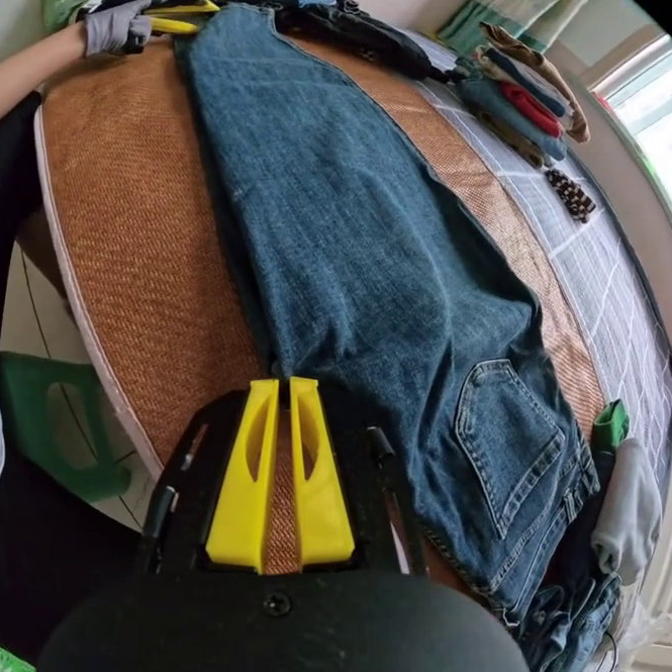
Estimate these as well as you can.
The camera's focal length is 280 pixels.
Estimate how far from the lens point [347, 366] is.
Roughly 0.321 m from the viewpoint.

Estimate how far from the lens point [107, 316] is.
Roughly 0.269 m from the viewpoint.

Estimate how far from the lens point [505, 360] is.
Roughly 0.475 m from the viewpoint.

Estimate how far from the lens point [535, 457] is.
Roughly 0.411 m from the viewpoint.

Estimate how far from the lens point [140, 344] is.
Roughly 0.277 m from the viewpoint.

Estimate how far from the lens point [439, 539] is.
Roughly 0.318 m from the viewpoint.

